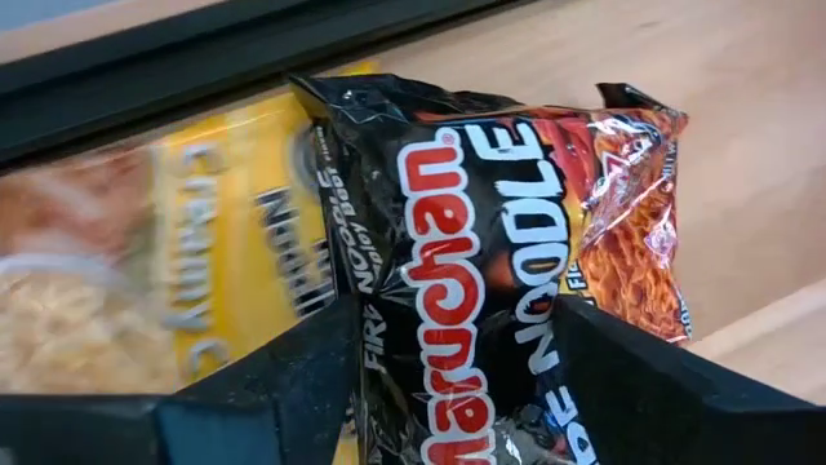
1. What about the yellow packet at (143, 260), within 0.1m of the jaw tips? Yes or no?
Yes
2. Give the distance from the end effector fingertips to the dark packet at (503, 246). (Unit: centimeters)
About 2.8cm
